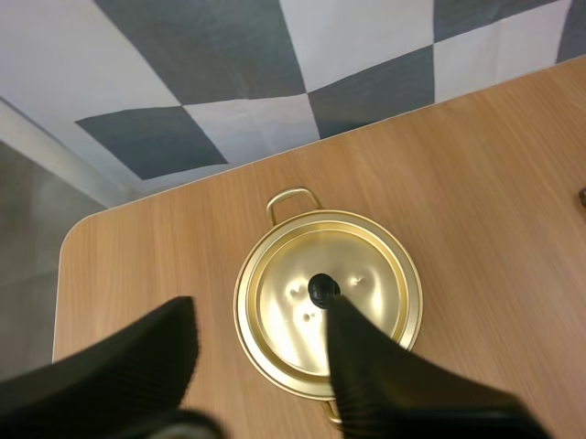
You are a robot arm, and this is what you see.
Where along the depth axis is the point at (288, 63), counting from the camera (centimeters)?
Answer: Approximately 39.4cm.
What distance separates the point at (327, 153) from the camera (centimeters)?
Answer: That's 46.9cm.
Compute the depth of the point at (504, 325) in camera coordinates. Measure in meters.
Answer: Looks like 0.345m.
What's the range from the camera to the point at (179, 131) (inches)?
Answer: Close to 19.4in.
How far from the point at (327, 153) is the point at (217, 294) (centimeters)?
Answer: About 22.6cm, straight-line.
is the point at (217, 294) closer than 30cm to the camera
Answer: No.
